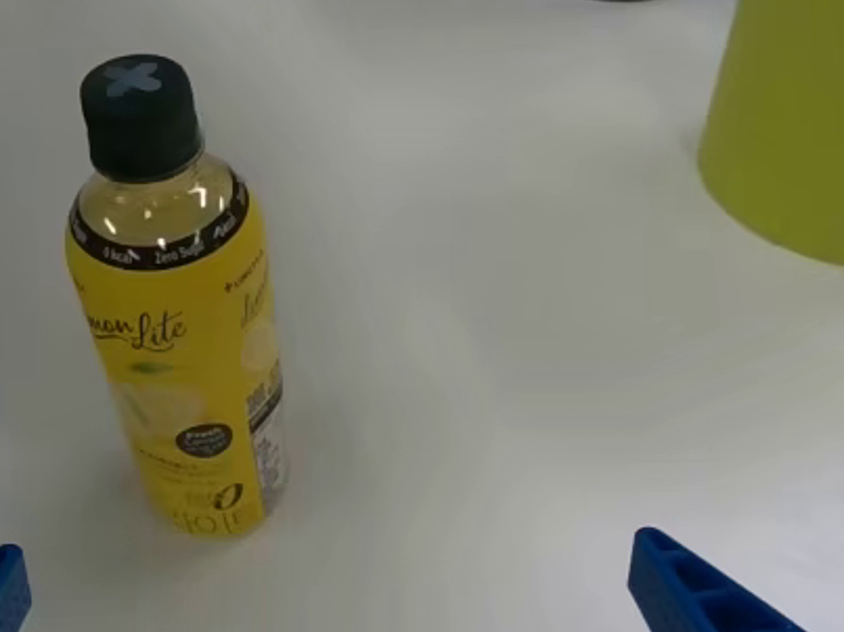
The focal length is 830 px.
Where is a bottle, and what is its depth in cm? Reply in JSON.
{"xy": [168, 266], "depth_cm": 23.6}
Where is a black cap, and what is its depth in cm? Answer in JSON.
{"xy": [132, 118], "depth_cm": 21.3}
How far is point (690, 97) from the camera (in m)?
0.570
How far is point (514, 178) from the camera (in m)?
0.515
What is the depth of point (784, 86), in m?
0.417
